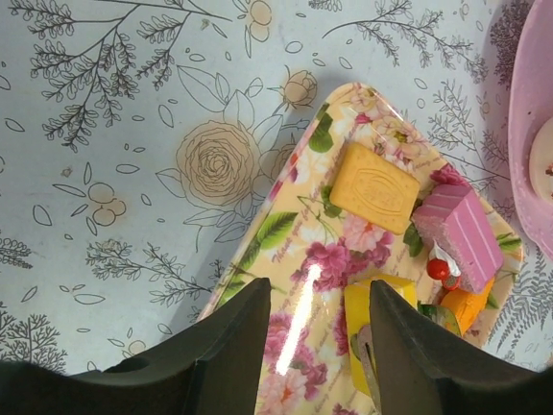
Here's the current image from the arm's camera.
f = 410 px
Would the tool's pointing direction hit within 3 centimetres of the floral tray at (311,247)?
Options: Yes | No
No
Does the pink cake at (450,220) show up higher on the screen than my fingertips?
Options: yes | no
yes
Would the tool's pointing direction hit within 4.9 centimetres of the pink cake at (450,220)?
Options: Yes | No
No
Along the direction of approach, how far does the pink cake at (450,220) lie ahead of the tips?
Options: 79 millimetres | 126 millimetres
79 millimetres
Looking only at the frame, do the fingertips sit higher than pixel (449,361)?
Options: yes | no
yes
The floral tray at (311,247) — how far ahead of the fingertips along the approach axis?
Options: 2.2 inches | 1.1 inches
2.2 inches
